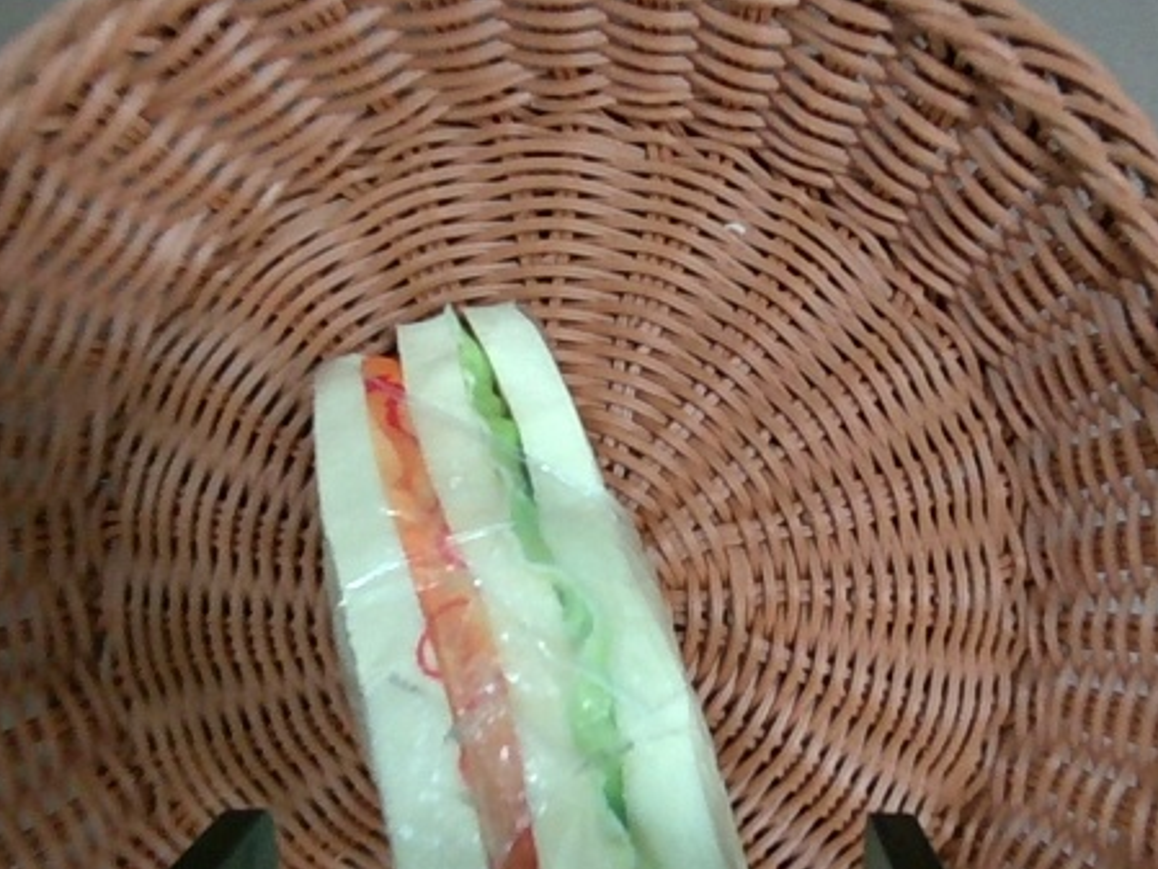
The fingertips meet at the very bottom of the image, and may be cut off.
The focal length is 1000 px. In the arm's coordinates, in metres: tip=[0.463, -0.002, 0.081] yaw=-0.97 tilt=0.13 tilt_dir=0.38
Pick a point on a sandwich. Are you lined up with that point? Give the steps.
Sandwich: pixel (517, 728)
Spot straight below the gripper: (577, 831)
Offset right in the picture ~ -0.007 m
Offset up in the picture ~ 0.021 m
Picture right, in the arm's axes = (cos(yaw), sin(yaw)) = (cos(-0.97), sin(-0.97)) = (0.565, -0.825)
Picture up, in the arm's axes = (-sin(yaw), cos(yaw)) = (0.825, 0.565)
Move = offset right * picture right + offset up * picture up = -0.007 * (0.565, -0.825) + 0.021 * (0.825, 0.565) = (0.013, 0.018) m
Target = tip + move = (0.463, -0.002) + (0.013, 0.018) = (0.476, 0.016) m
Length of the move = sqrt(0.013**2 + 0.018**2) = 0.022 m
Lined up (within 0.02 m)? 0.022 >= 0.02, so no
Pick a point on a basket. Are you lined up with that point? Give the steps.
Basket: pixel (978, 473)
Spot straight below the gripper: (577, 831)
Offset right in the picture ~ 0.091 m
Offset up in the picture ~ 0.057 m
Picture right, in the arm's axes = (cos(yaw), sin(yaw)) = (cos(-0.97), sin(-0.97)) = (0.565, -0.825)
Picture up, in the arm's axes = (-sin(yaw), cos(yaw)) = (0.825, 0.565)
Move = offset right * picture right + offset up * picture up = 0.091 * (0.565, -0.825) + 0.057 * (0.825, 0.565) = (0.098, -0.043) m
Target = tip + move = (0.463, -0.002) + (0.098, -0.043) = (0.561, -0.045) m
Length of the move = sqrt(0.098**2 + (-0.043)**2) = 0.107 m
Lined up (within 0.02 m)? 0.107 >= 0.02, so no
